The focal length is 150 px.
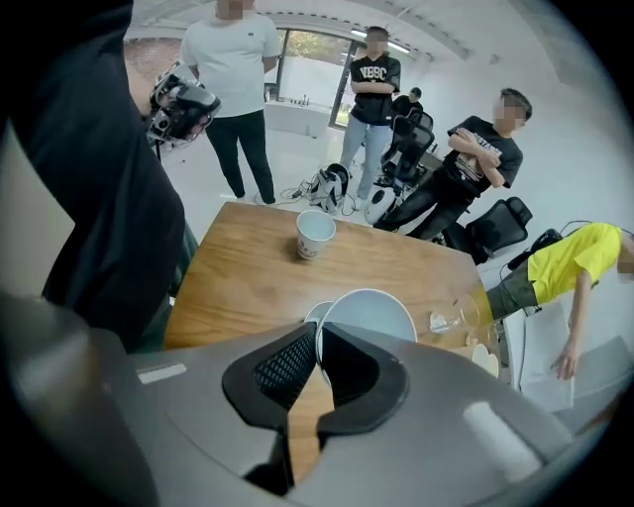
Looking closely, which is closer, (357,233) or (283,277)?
(283,277)

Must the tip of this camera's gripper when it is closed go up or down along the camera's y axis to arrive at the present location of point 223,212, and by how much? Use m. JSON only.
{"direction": "up", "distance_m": 0.148}

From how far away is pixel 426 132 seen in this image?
1019 mm

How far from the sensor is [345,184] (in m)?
1.38

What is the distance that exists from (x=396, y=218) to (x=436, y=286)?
3.036 ft

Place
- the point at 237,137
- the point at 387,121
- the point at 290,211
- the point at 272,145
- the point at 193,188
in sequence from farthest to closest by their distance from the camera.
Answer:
1. the point at 272,145
2. the point at 193,188
3. the point at 387,121
4. the point at 237,137
5. the point at 290,211

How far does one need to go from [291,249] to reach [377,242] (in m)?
0.23

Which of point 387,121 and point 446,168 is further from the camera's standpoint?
point 387,121

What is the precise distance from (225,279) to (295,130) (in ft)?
11.34

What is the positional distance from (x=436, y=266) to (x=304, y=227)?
43.0 centimetres

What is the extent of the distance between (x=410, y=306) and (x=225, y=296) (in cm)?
39.7

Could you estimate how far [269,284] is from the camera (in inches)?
10.69

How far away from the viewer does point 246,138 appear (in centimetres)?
76.6

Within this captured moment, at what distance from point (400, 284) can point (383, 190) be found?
127.9 centimetres

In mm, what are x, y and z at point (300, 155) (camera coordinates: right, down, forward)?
(-292, -1477, 2116)

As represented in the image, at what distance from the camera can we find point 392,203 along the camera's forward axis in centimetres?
129.3

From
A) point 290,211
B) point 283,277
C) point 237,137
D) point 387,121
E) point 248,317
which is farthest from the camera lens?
point 387,121

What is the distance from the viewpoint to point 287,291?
0.27m

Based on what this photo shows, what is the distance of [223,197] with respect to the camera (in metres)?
1.33

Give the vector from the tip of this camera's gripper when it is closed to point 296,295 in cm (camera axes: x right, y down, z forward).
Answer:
(-3.5, 3.4, 16.6)

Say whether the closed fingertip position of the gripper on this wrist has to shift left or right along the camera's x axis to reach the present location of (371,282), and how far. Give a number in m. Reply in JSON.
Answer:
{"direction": "right", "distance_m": 0.127}

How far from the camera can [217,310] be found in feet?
0.73

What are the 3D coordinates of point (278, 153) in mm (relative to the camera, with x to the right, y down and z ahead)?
(-621, -1473, 2025)

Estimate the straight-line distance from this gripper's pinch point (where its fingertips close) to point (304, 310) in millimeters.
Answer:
166

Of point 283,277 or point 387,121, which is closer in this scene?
point 283,277

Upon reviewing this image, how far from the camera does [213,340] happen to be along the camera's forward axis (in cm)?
19.5

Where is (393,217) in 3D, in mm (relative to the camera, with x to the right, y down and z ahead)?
(636, -274, 1179)
